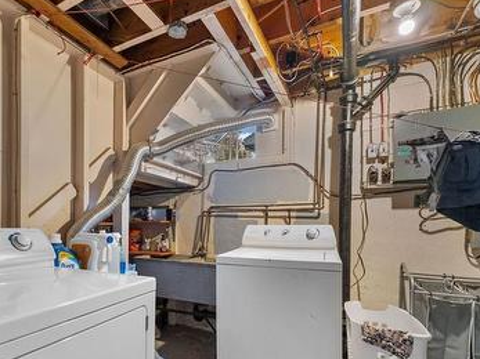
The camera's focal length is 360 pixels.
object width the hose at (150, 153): 0.1m
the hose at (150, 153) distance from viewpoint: 2.2m
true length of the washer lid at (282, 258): 0.7m
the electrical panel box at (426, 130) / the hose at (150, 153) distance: 1.8m
